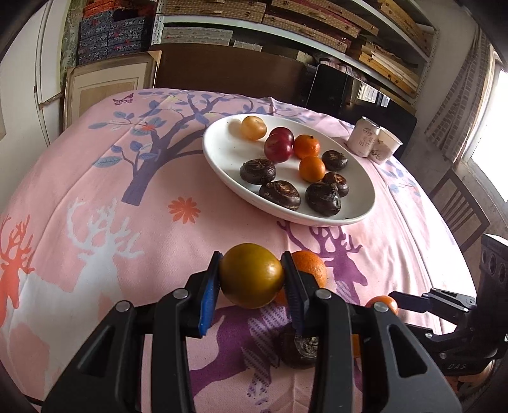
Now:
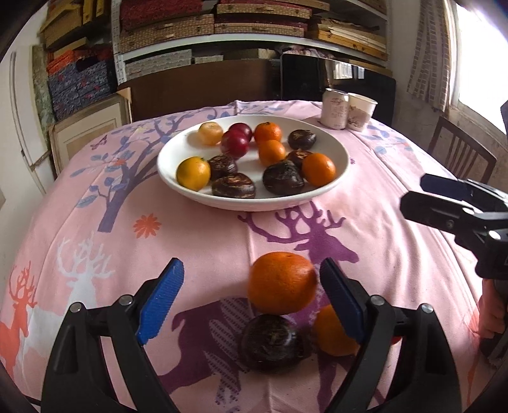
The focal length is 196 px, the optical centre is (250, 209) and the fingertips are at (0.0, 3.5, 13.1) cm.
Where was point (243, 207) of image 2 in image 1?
[286, 216]
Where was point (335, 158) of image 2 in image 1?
[363, 190]
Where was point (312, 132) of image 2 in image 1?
[345, 157]
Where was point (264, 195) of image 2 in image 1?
[305, 209]
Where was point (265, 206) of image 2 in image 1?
[306, 221]
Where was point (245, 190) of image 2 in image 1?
[294, 202]
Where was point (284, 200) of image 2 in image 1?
[324, 221]
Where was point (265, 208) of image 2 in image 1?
[305, 222]
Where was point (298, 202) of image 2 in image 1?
[333, 224]
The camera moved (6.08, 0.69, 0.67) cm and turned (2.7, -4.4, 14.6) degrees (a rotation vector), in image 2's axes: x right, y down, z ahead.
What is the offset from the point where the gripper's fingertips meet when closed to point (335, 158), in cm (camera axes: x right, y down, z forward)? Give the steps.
In image 1: (363, 190)
Lens distortion: too large to triangulate
Depth ≈ 24.4 cm
Right of the camera ≈ 11.5 cm
Down from the camera ≈ -7.0 cm
Offset = (right, down, depth) − fingertips = (11.5, -7.0, 24.4) − (0.0, 3.5, 13.1) = (11.5, -10.5, 11.3) cm
Between the fingers? no
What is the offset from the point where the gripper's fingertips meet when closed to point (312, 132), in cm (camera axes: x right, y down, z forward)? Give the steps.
In image 1: (345, 157)
Lens distortion: too large to triangulate
Depth ≈ 30.2 cm
Right of the camera ≈ 10.5 cm
Down from the camera ≈ -13.0 cm
Offset = (right, down, depth) − fingertips = (10.5, -13.0, 30.2) − (0.0, 3.5, 13.1) = (10.5, -16.5, 17.1) cm
Between the fingers? no
